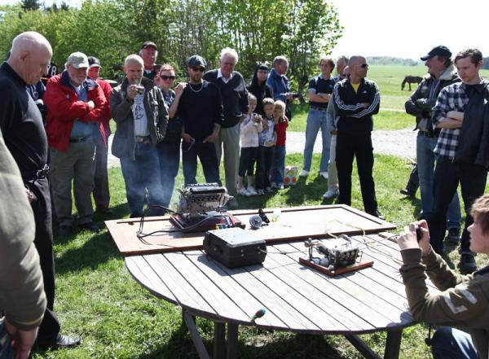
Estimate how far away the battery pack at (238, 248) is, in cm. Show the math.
Edge pixels: (204, 251), (266, 243)
Actual size: about 37.1 cm
Size in pixels = sqrt((266 - 204)^2 + (251 - 243)^2) = 63 px
Focal length: about 480 px
Depth = focal length * actual size / size in pixels = 480 * 37.1 / 63 = 282.7 cm
